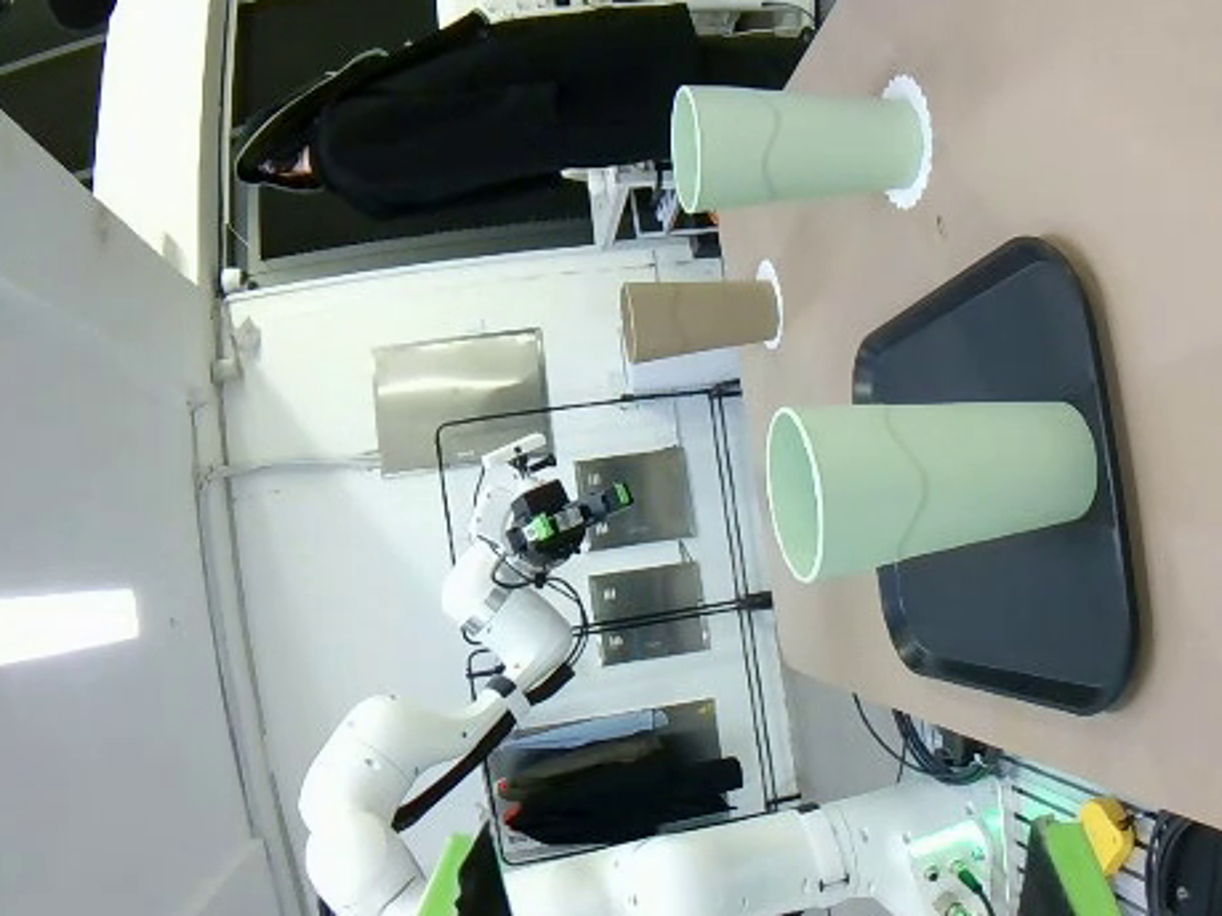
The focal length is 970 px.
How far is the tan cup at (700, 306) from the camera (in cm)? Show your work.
Real span ≈ 6.9 cm
Endpoints: (700, 283), (700, 350)
Span in the image = 350 - 283 = 67 px
Distance = focal length * real span / span in the image = 970 * 6.9 / 67 = 99.9 cm
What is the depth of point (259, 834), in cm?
382.5
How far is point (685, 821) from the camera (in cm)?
398.6
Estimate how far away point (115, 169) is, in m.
3.379
